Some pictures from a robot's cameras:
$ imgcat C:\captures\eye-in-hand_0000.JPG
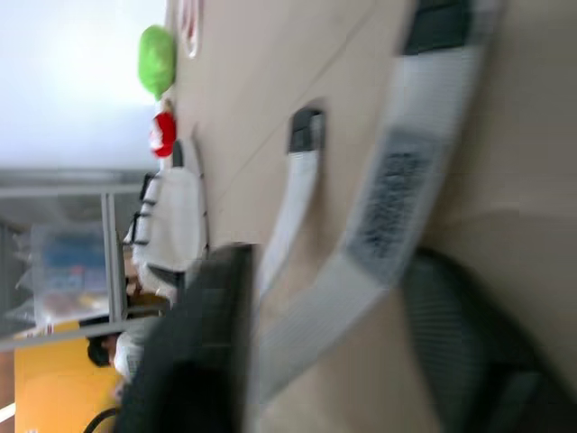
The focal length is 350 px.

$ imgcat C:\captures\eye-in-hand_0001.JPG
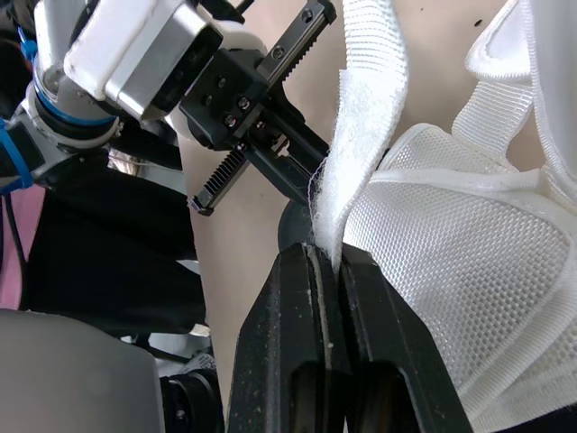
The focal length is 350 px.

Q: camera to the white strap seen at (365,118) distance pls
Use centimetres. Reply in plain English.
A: The depth of the white strap seen at (365,118) is 7 centimetres.
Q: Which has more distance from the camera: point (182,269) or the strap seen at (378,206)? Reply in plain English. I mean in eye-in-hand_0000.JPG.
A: From the camera's viewpoint, the farther of the strap seen at (378,206) and point (182,269) is point (182,269).
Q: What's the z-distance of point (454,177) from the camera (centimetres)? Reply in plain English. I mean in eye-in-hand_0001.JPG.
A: The depth of point (454,177) is 12 centimetres.
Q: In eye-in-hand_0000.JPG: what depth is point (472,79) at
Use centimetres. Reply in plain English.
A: In camera coordinates, point (472,79) has a depth of 7 centimetres.
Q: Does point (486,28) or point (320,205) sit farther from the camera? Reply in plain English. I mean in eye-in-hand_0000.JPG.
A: Between point (320,205) and point (486,28), the one that lies farther from the camera is point (320,205).
